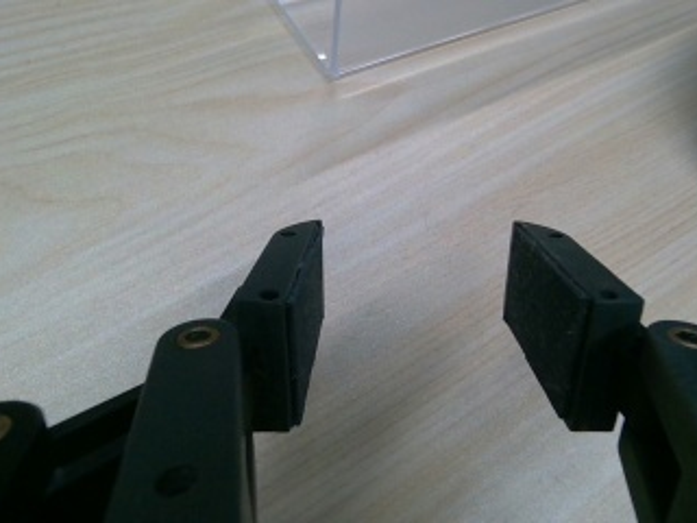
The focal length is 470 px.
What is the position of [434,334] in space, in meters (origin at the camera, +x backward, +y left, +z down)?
(-0.128, -0.024, 0.020)

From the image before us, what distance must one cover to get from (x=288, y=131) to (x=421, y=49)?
0.218 feet

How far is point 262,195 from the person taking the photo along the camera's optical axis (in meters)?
0.14

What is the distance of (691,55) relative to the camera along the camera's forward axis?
0.20 m

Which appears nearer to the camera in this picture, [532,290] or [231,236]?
[532,290]

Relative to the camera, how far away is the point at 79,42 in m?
0.17

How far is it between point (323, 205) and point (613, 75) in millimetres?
137

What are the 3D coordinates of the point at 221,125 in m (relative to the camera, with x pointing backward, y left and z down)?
(-0.154, 0.040, -0.043)

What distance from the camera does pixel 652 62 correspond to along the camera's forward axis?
0.630ft

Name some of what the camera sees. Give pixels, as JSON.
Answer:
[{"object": "clear tray", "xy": [404, 27]}]

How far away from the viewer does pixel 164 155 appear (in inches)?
5.79

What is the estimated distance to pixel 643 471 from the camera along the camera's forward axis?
0.07 m

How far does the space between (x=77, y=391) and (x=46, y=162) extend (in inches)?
2.73

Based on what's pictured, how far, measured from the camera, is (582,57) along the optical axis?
18.8 cm

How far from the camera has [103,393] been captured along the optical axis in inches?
4.51

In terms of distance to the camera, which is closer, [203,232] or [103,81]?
[203,232]

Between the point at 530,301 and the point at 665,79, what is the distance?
0.527ft
